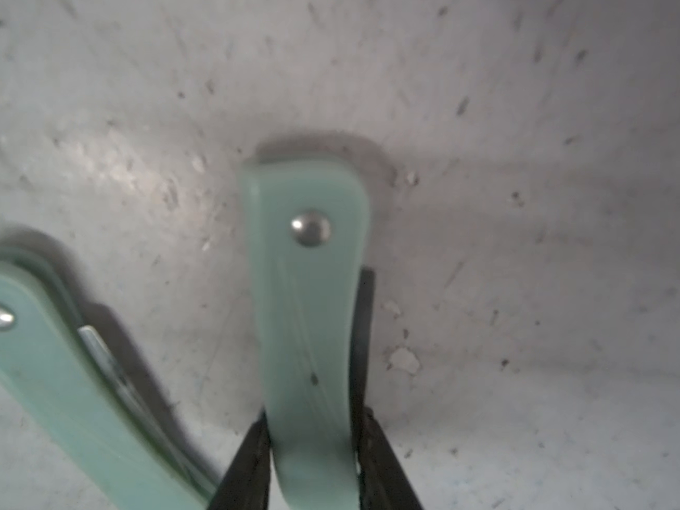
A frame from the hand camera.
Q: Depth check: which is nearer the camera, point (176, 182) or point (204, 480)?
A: Point (176, 182).
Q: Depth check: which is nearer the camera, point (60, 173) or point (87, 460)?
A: Point (60, 173).
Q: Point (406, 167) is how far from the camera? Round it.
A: About 6 centimetres.
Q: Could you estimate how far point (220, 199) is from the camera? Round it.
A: About 6 centimetres.
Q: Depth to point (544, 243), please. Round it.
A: About 7 centimetres.
